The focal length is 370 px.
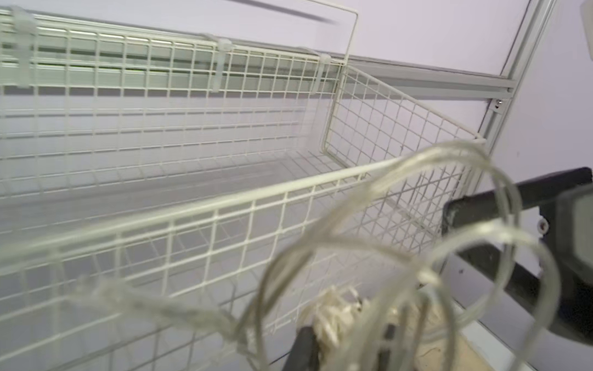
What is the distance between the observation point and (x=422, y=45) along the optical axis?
16.12 inches

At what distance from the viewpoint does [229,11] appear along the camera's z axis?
0.255 meters

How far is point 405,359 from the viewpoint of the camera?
8.3 cm

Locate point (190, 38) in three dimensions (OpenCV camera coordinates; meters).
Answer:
(-0.067, -0.091, 0.244)

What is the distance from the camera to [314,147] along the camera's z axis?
372 mm

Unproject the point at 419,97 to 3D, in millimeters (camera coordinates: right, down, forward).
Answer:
(165, -110, 464)

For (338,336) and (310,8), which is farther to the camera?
(310,8)

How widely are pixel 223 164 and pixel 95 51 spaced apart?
0.463ft

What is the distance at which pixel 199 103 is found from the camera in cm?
27.3

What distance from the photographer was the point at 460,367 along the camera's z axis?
573mm

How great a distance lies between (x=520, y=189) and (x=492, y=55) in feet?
1.612

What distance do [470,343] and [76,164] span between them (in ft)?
2.066

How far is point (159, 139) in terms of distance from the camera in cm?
27.6

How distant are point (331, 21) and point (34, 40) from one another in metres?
0.208

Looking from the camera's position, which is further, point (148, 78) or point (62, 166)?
point (62, 166)

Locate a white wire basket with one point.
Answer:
(121,213)

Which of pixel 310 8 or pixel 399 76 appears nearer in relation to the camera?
pixel 310 8

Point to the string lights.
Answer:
[405, 269]

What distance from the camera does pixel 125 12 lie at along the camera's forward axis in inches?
8.76
